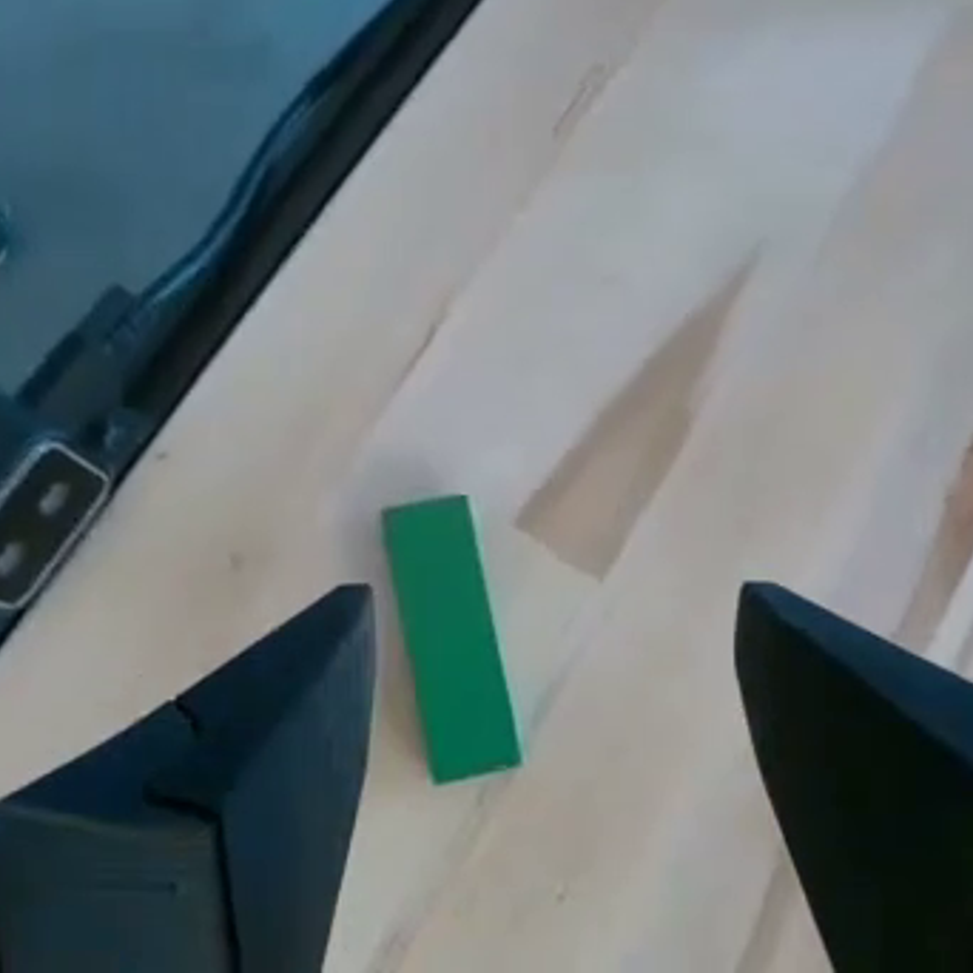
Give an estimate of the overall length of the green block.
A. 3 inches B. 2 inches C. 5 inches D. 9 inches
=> A
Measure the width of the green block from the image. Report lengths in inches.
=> 1 inch
